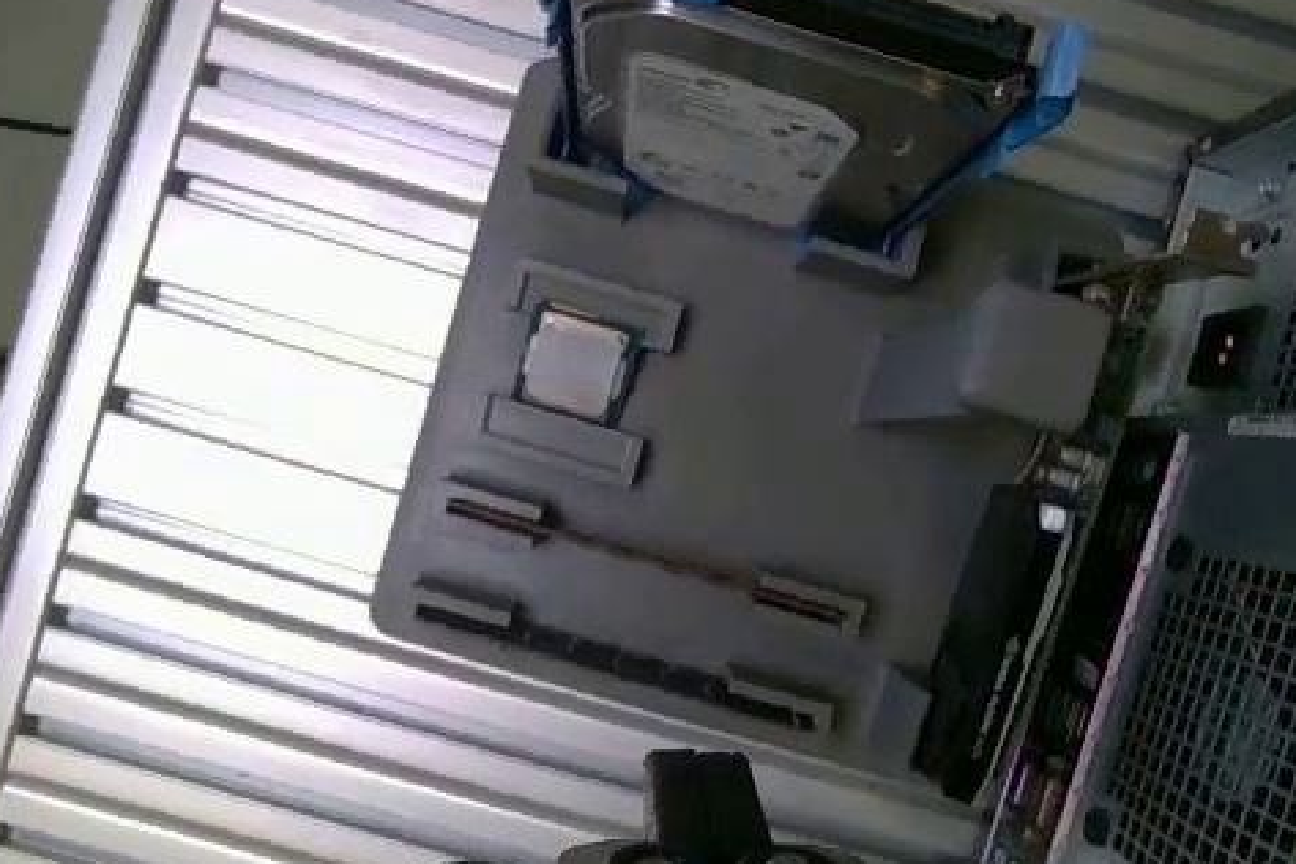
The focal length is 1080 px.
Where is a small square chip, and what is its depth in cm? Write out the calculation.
Pixel: (575, 365)
Opposite edges: (525, 351), (627, 380)
Apparent span = sqrt((627 - 525)^2 + (380 - 351)^2) = 106 px
Actual span ≈ 3.6 cm
Depth = focal length * actual span / apparent span = 1080 * 3.6 / 106 = 36.7 cm
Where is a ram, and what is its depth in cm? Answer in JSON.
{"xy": [649, 556], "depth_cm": 36.7}
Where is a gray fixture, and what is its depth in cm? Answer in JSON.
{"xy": [731, 468], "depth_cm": 37.0}
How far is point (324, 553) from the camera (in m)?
0.378
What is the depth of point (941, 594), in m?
0.371
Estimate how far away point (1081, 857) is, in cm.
31.1
